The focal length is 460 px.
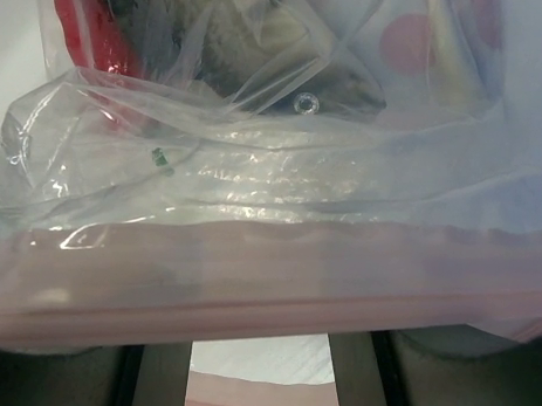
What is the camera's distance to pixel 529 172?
7.07 inches

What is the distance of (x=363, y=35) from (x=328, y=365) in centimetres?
14.7

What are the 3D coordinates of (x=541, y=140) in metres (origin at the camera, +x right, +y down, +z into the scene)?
(0.106, -0.024, 0.179)

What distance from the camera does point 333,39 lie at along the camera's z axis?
0.194 m

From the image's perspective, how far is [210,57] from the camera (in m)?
0.198

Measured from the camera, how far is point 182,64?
0.672 feet

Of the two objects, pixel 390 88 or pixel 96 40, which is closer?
pixel 390 88

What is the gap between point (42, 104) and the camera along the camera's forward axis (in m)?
0.221

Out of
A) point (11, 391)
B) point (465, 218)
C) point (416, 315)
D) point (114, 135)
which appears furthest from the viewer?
point (114, 135)

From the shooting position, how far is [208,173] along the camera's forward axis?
0.649ft

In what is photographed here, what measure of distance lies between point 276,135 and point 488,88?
8.8 cm

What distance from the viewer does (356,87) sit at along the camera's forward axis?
0.609ft

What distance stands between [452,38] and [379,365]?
6.14 inches

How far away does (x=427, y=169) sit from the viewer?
0.184 m

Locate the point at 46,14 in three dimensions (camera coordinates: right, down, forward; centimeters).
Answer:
(-12.8, -10.7, 25.4)

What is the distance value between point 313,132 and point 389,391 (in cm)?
12.8

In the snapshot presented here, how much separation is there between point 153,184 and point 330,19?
0.106 m

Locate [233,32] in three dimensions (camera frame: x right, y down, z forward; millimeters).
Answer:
(-16, -73, 193)

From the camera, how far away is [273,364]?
21.7cm

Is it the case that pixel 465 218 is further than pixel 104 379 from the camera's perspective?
Yes

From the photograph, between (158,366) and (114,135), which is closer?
(158,366)

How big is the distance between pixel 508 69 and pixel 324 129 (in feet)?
0.253

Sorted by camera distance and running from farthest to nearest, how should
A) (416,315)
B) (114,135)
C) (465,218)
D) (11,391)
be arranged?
1. (114,135)
2. (465,218)
3. (416,315)
4. (11,391)
